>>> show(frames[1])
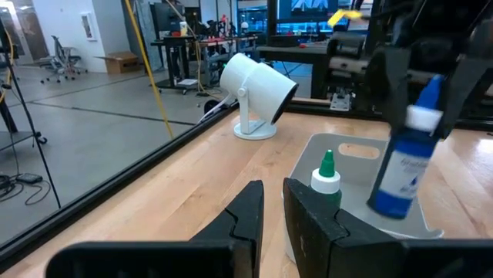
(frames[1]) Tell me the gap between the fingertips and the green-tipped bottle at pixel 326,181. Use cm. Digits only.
14.3
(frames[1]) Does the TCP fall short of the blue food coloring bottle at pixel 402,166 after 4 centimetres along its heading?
yep
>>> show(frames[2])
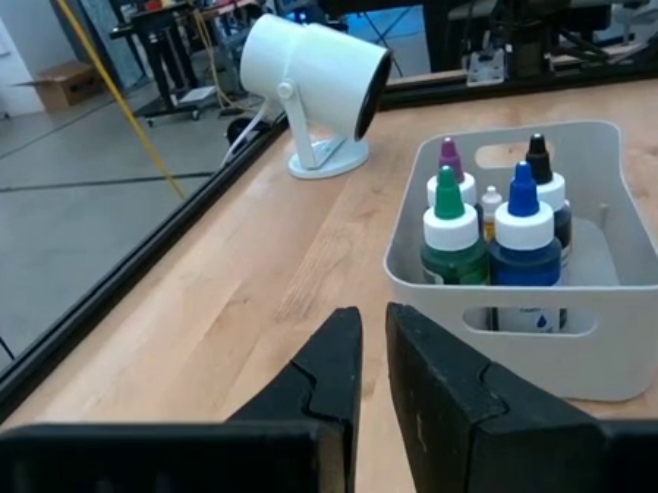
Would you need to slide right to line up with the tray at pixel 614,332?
yep
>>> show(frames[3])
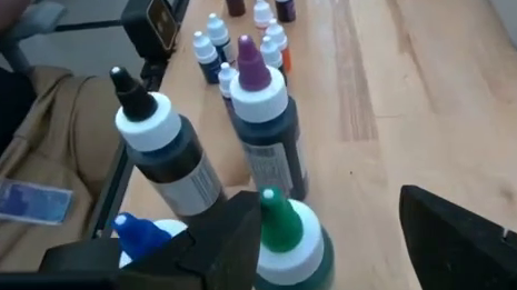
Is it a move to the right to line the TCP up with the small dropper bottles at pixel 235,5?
nope
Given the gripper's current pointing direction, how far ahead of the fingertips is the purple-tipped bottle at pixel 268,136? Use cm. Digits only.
7.2
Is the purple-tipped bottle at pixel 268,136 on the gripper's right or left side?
left
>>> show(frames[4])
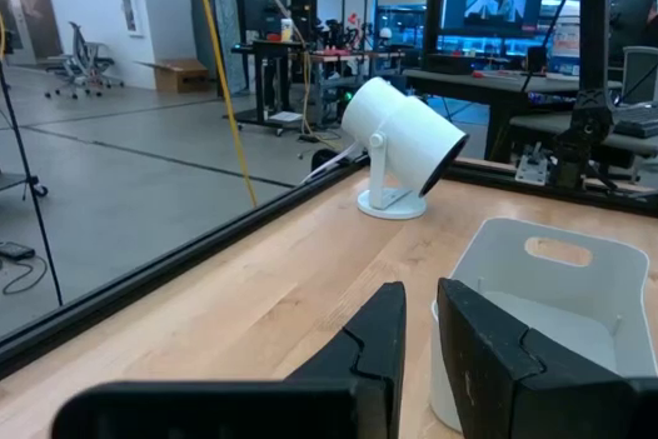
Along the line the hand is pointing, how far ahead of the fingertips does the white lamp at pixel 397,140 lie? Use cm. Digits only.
43.5
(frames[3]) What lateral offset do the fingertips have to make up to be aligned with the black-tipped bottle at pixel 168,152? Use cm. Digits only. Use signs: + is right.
-7.4
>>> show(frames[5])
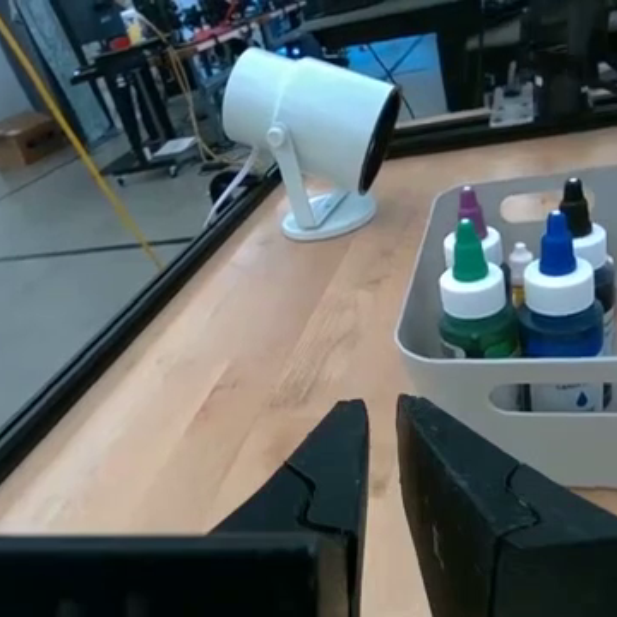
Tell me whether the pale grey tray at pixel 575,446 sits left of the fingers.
nope
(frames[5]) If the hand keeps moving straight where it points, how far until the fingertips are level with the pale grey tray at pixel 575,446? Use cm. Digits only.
11.0
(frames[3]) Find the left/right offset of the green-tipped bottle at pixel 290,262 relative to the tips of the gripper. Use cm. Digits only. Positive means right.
-1.3
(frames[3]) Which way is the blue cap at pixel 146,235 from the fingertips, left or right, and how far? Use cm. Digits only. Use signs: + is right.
-5.7
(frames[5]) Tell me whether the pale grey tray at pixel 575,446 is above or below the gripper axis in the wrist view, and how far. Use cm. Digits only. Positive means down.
8.1
